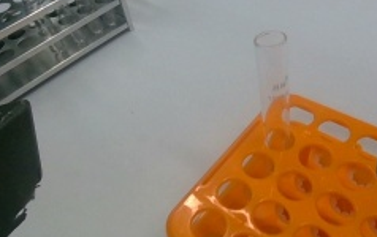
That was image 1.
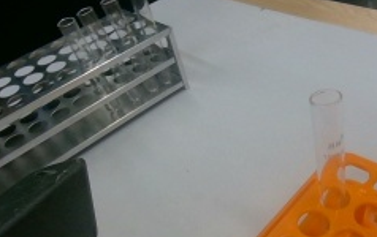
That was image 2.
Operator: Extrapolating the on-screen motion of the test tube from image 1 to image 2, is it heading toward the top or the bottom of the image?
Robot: the bottom
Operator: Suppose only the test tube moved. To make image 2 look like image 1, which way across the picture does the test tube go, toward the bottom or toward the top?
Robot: toward the top
